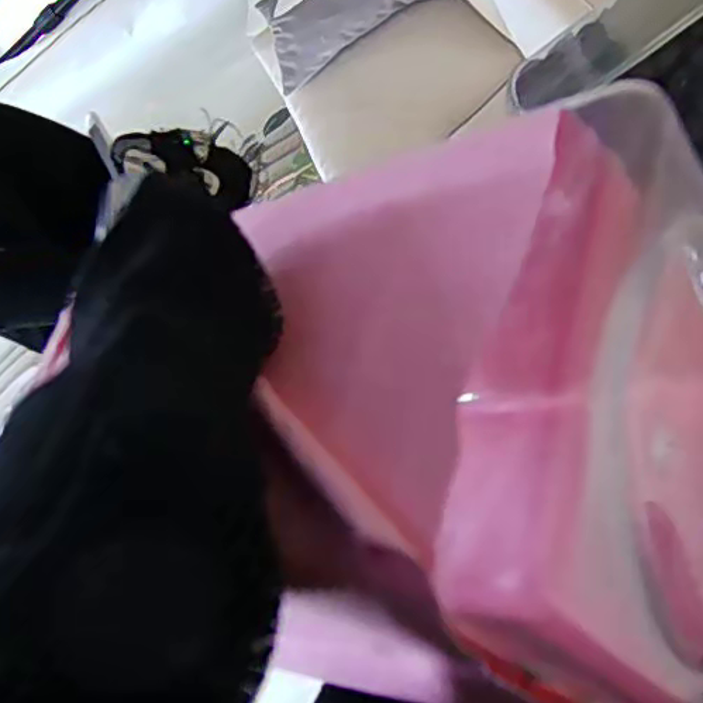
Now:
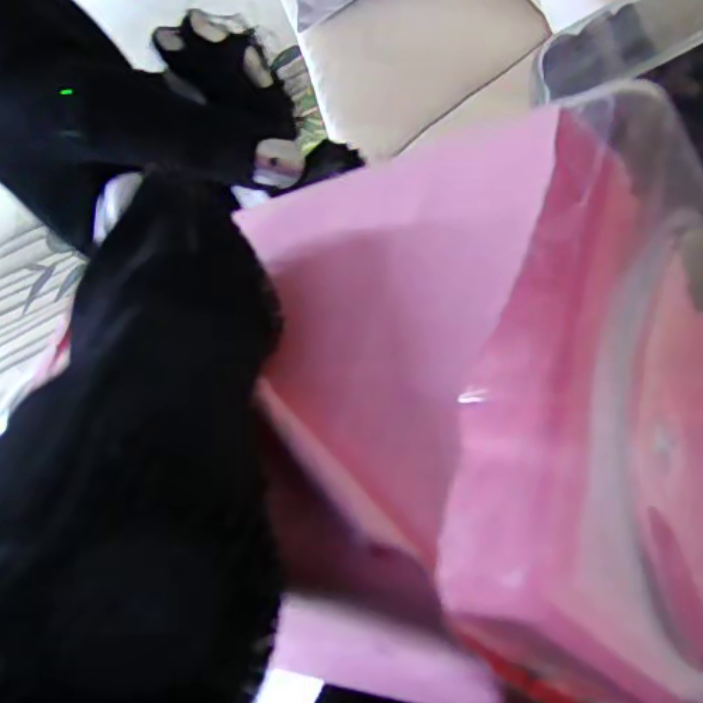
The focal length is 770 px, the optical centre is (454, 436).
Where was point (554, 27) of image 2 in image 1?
[525, 53]
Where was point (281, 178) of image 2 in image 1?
hidden
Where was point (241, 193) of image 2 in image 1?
hidden
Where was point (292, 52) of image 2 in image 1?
[281, 115]
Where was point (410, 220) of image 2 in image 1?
moved
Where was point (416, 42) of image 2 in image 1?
[397, 88]
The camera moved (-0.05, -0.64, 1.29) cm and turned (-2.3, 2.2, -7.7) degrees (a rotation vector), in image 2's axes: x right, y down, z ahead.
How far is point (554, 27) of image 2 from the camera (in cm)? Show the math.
Match in image 1: (525, 53)
Lens distortion: small
Corrected for the turn = (525, 53) rotated by (2.3, -2.2, 7.7) degrees = (550, 27)
Parallax in x = 550 - 554 = -4 px, too small to triangulate
Estimated depth ≈ 63.7 cm
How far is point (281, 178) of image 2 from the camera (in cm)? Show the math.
Match in image 1: hidden, so can't triangulate
Estimated depth ≈ 23.7 cm
